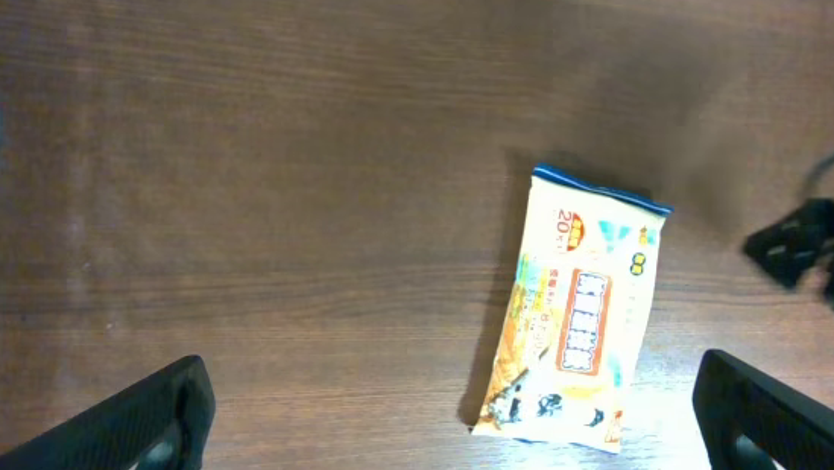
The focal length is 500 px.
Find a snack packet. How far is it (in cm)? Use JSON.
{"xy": [574, 321], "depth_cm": 43.5}
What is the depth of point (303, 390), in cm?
37.9
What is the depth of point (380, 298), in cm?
39.5
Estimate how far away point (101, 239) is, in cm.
34.7
